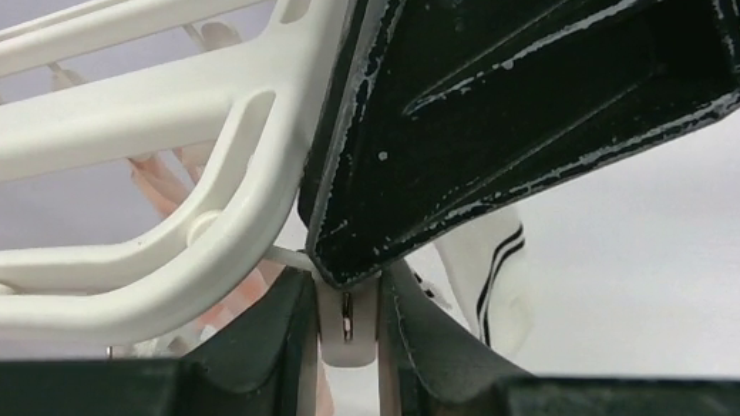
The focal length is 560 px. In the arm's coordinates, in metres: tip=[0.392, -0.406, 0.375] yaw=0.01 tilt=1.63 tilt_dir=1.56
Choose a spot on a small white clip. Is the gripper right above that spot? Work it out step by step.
Small white clip: pixel (349, 335)
Where the gripper would land: (348, 264)
Error right in the image ≈ 0.004 m
Error up in the image ≈ -0.024 m
Image right, in the arm's axes = (cos(yaw), sin(yaw)) = (cos(0.01), sin(0.01)) = (1.000, 0.010)
Image up, in the arm's axes = (-sin(yaw), cos(yaw)) = (-0.010, 1.000)
Move = error right × image right + error up × image up = 0.004 × (1.000, 0.010) + (-0.024) × (-0.010, 1.000) = (0.004, -0.024) m
Target = tip + move = (0.392, -0.406) + (0.004, -0.024) = (0.396, -0.430) m
Length of the move = √(0.004² + (-0.024)²) = 0.024 m
Lined up (within 0.02 m)? 0.024 ≥ 0.02, so no
